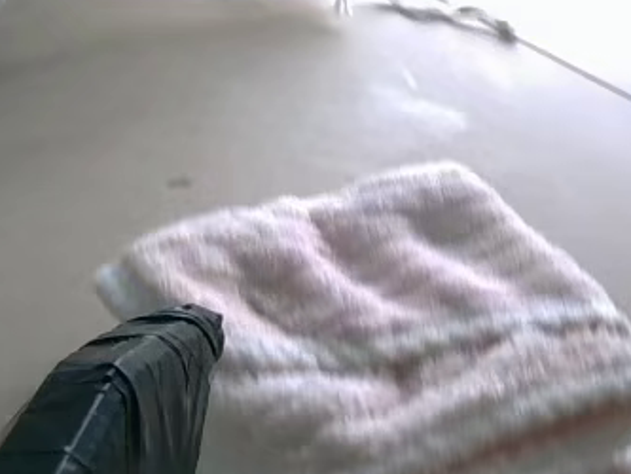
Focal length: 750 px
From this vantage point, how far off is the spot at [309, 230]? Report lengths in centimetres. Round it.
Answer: About 22 cm
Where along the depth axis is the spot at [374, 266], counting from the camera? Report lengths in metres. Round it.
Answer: About 0.21 m
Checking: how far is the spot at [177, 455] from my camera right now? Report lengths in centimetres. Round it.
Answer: About 8 cm
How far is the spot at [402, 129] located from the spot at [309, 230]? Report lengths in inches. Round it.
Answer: About 5 in
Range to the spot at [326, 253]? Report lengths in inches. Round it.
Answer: About 8 in
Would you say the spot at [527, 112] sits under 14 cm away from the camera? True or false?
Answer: False
